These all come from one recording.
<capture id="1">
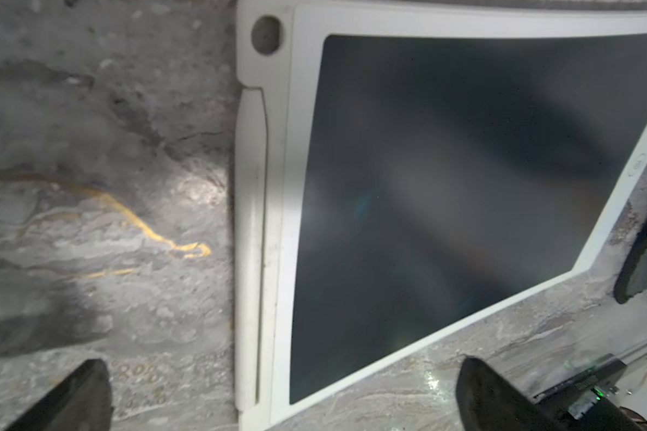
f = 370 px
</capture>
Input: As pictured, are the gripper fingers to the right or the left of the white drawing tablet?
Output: left
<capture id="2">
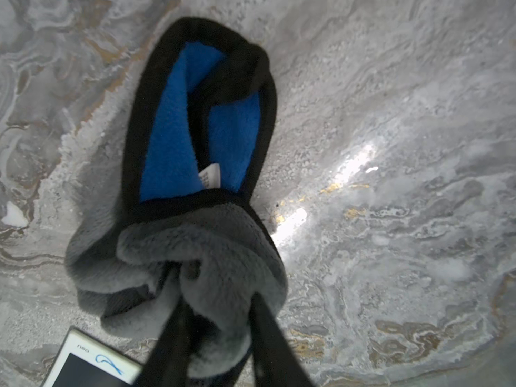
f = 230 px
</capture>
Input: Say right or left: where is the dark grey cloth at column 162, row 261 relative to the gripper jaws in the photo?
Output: left
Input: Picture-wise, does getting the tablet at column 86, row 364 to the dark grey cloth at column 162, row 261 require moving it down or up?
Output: up
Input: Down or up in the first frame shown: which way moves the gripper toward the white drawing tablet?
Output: up
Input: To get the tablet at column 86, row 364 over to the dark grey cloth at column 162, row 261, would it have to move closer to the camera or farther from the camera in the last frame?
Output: closer
